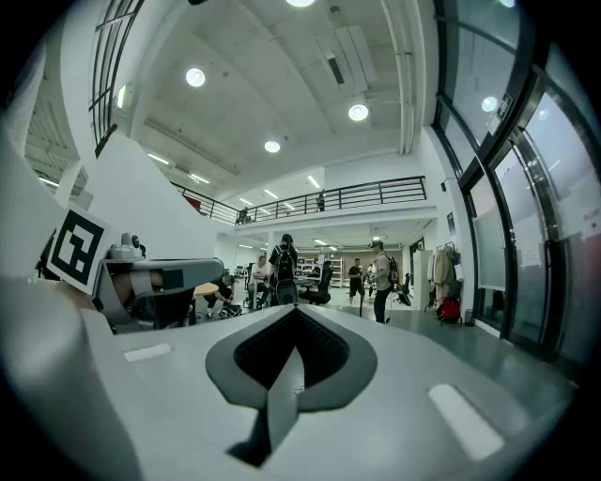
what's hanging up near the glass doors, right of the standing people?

Those look like clothes hanging up, including some light-coloured ones.

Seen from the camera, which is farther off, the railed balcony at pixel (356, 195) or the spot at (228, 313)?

railed balcony at pixel (356, 195)

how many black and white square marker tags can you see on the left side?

There is one marker tag on the left.

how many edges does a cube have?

A cube has 12 edges.

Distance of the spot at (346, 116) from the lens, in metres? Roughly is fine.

3.7

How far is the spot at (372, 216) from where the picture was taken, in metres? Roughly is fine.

3.6

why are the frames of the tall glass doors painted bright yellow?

They aren't yellow, the frames of the glass doors are black or very dark.

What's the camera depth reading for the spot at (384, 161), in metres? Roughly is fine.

3.9

